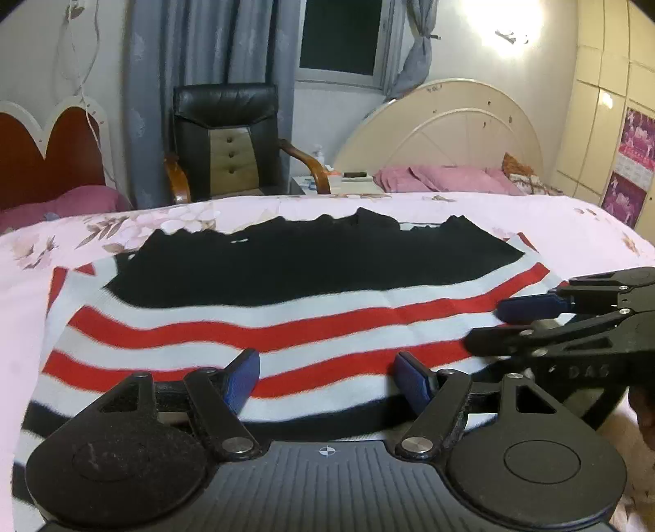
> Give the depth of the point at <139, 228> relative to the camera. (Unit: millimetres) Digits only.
272
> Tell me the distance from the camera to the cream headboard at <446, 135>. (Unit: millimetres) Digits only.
1690
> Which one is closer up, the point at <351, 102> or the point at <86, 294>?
point at <86, 294>
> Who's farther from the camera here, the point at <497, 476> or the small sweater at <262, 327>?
small sweater at <262, 327>
